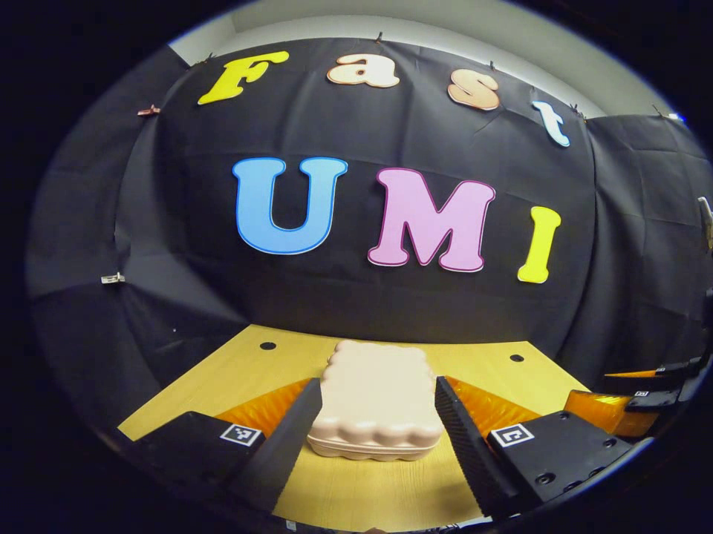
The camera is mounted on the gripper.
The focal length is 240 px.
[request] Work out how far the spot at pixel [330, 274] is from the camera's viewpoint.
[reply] Roughly 73.0 centimetres from the viewpoint.
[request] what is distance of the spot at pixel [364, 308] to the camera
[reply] Close to 76.9 centimetres.
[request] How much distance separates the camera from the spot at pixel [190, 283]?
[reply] It's 70.3 centimetres away.
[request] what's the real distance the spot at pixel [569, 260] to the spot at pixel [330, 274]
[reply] About 90.5 centimetres.
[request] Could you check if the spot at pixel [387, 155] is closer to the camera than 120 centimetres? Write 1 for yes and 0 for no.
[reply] 1
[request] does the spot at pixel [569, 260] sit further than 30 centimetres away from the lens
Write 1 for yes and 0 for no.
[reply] 1
